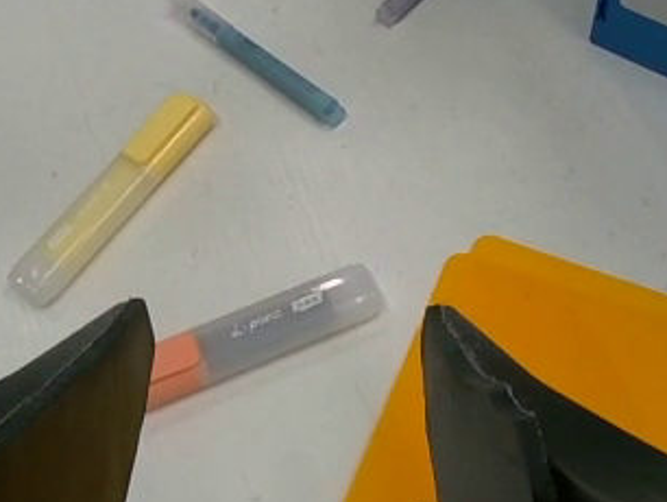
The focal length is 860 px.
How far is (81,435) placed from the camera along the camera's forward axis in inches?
4.24

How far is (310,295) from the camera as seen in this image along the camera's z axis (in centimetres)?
35.0

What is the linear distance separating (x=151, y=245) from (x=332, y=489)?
0.439 feet

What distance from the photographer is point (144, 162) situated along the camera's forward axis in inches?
14.87

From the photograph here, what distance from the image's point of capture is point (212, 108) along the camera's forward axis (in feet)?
1.340

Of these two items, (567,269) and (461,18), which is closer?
(567,269)

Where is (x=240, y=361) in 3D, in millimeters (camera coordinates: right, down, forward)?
(-37, 43, 337)

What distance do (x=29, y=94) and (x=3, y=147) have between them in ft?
0.109

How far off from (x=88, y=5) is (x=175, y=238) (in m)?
0.163

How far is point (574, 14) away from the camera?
416 mm

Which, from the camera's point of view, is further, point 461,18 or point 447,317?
point 461,18

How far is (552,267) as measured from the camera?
0.347 m

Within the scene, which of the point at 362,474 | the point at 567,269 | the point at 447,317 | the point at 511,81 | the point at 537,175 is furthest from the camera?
the point at 511,81

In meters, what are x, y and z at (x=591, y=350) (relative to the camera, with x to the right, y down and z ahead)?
(0.098, 0.038, 0.327)

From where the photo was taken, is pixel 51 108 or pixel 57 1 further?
pixel 57 1

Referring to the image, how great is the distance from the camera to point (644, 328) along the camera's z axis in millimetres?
330

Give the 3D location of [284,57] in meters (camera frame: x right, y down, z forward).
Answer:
(-0.024, -0.095, 0.421)

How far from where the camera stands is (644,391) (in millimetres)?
317

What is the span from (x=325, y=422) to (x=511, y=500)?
0.244 meters

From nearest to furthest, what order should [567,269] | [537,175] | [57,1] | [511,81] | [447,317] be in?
1. [447,317]
2. [567,269]
3. [537,175]
4. [511,81]
5. [57,1]

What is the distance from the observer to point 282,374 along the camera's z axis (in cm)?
33.6

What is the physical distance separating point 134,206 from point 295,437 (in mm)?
129

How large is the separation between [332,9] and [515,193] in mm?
142
